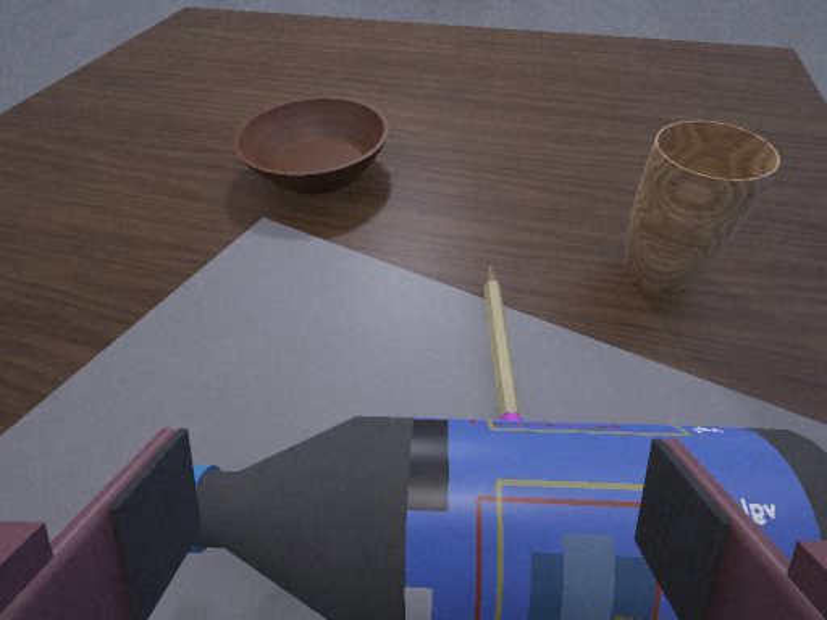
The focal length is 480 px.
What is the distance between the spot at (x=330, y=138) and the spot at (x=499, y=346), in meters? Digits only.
0.26
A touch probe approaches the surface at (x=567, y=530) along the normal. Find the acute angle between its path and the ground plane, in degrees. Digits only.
68
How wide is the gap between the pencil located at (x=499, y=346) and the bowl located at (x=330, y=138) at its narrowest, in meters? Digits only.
0.12
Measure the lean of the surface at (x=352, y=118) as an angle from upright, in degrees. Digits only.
35
